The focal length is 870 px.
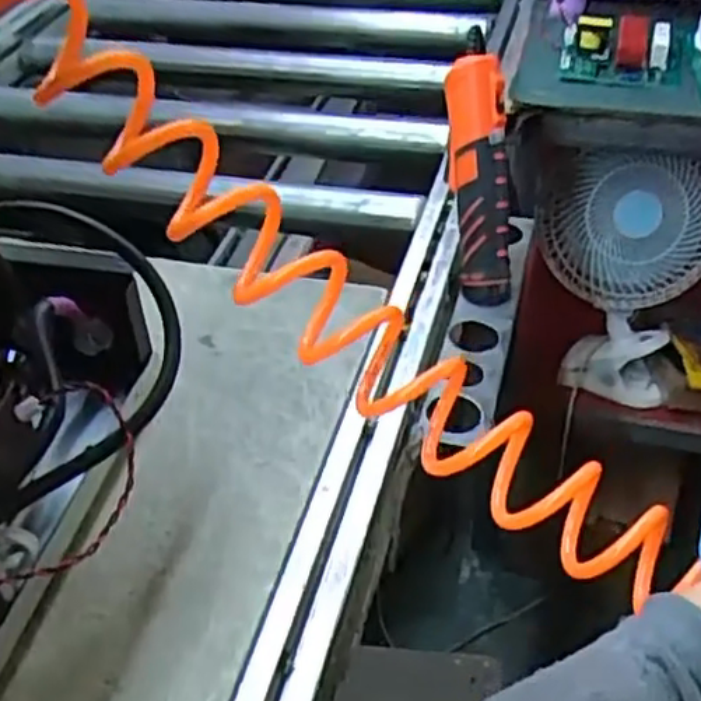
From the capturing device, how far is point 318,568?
1.672 ft

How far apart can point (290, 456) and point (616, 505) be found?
753mm

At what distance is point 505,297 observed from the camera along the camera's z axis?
711mm

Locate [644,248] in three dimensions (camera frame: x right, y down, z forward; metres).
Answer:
(0.335, -0.115, 0.996)

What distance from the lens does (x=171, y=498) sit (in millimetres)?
542

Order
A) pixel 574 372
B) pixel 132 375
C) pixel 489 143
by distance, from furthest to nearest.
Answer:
pixel 574 372 → pixel 489 143 → pixel 132 375

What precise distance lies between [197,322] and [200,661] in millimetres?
281

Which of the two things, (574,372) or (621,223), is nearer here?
(621,223)

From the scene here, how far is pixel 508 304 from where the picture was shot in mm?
707

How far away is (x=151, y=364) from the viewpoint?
60.4 centimetres

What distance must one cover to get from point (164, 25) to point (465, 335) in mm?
708

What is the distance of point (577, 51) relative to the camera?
900 millimetres

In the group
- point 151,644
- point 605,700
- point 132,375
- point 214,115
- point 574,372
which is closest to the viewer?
point 605,700

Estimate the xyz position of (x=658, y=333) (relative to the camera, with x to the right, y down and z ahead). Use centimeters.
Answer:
(38.2, -2.0, 107.9)

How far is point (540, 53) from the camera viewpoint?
3.051ft

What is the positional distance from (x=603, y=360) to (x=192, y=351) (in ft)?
2.093

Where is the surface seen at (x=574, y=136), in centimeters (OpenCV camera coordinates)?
(22.7, -21.6, 89.0)

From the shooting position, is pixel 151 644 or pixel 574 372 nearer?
pixel 151 644

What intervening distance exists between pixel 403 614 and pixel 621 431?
1.376ft

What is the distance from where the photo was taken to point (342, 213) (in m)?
0.828

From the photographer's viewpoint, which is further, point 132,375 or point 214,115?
point 214,115

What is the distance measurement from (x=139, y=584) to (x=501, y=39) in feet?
2.836

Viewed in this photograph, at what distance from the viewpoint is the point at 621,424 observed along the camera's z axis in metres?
1.125
